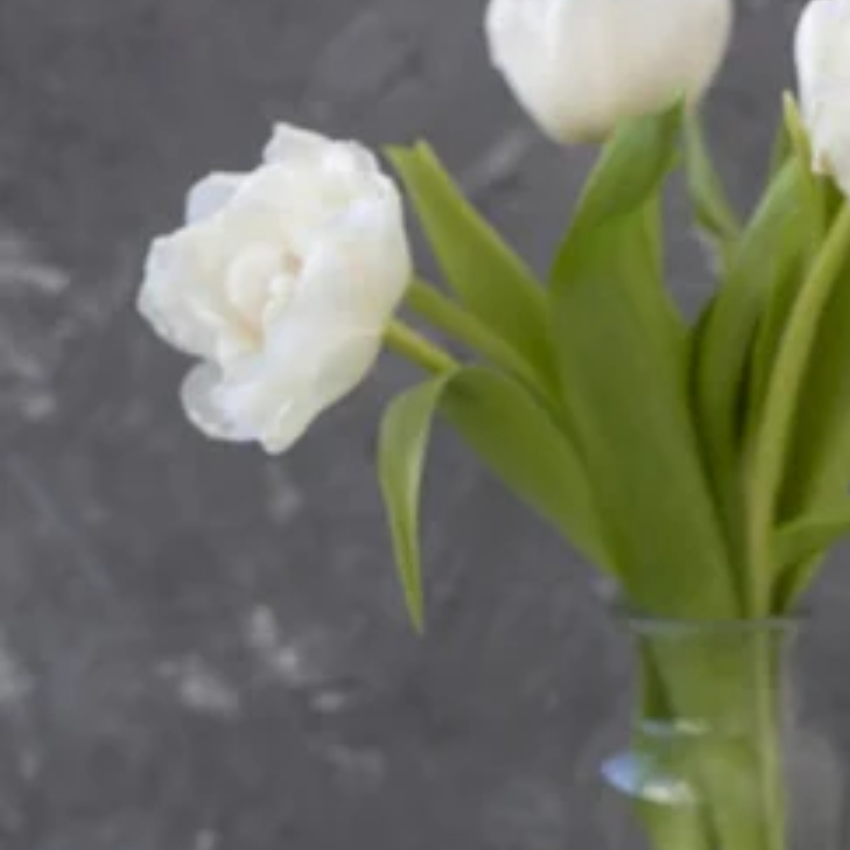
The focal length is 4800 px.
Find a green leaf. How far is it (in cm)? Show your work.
Location: (638, 383)
Endpoints: (613, 134), (669, 617)
Apparent span = sqrt((669 - 613)^2 + (617 - 134)^2) = 486 px
Physical span ≈ 12.5 cm
Distance from the camera = focal length * physical span / apparent span = 4800 * 12.5 / 486 = 123.5 cm
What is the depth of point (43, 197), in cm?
148.3
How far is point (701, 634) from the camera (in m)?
1.249
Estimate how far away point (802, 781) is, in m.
1.289
